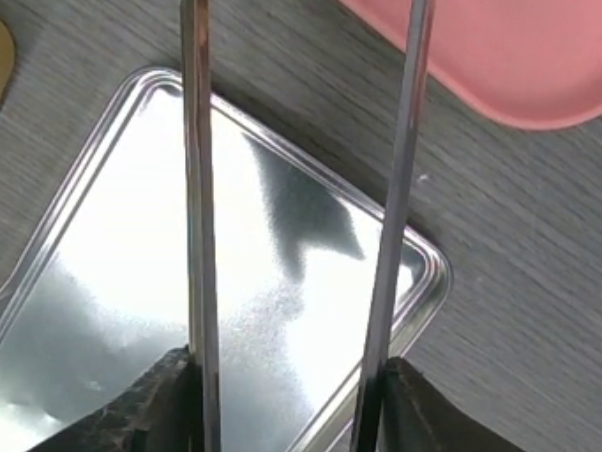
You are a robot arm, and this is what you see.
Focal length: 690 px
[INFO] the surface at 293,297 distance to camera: 23 cm
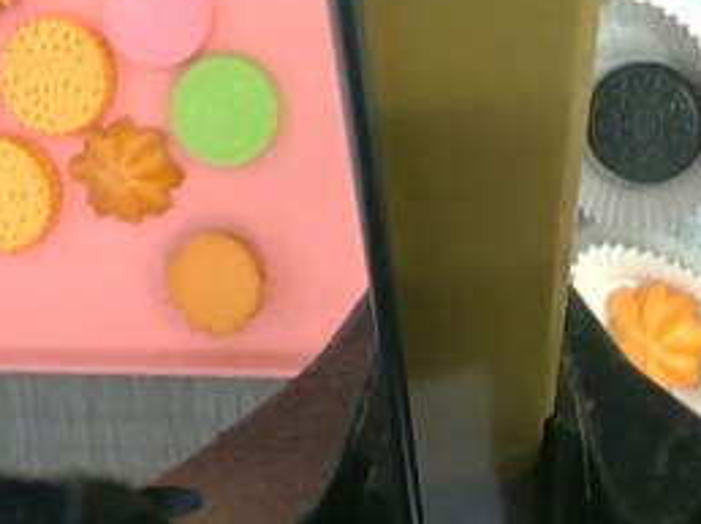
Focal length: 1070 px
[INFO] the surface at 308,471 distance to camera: 8 cm
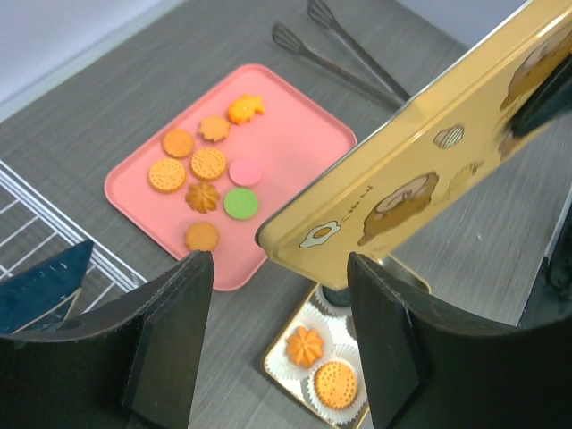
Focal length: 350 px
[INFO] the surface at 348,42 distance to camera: 61 cm
